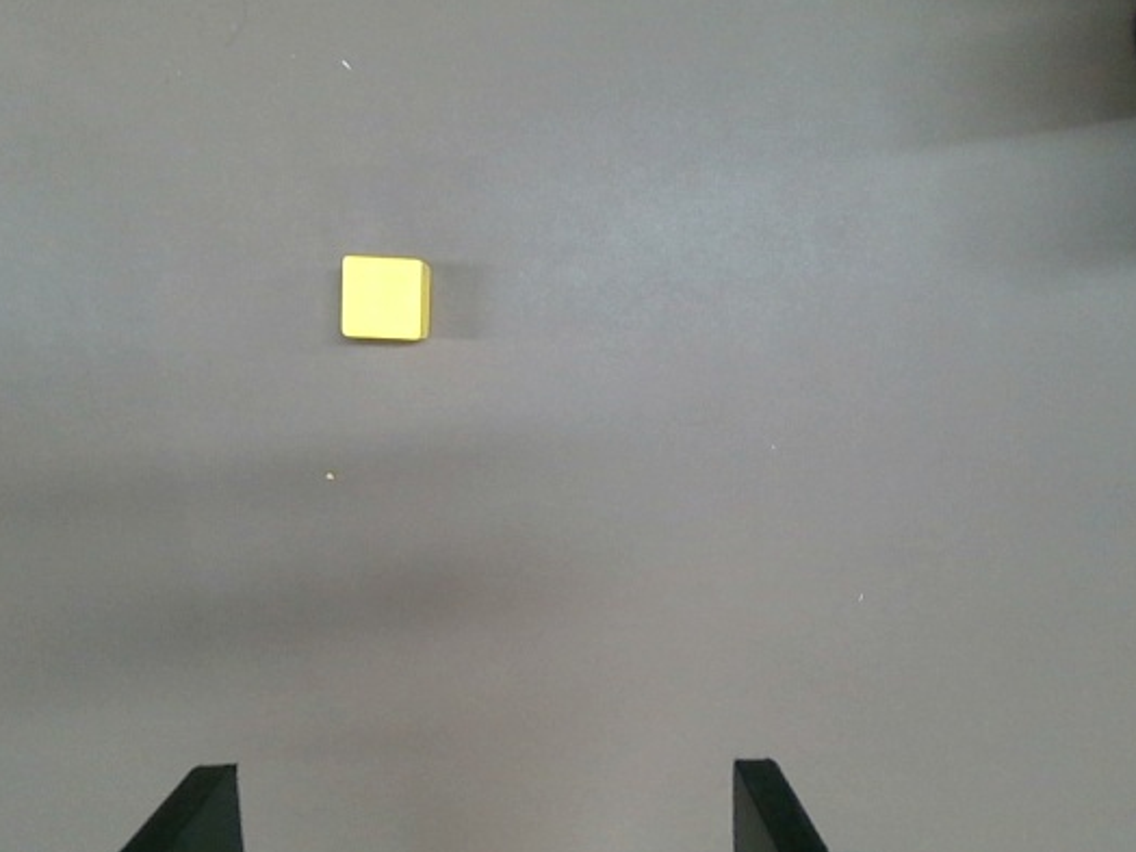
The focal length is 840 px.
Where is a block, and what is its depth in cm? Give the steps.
Location: (384, 298)
Opposite edges: (385, 342), (387, 257)
Apparent size = √((387 − 385)² + (342 − 257)²) = 85 px
Actual size ≈ 5.2 cm
Depth = focal length × actual size / apparent size = 840 × 5.2 / 85 = 51.4 cm
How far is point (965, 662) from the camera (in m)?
0.609
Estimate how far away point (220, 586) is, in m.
0.606
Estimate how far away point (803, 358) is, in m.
0.575
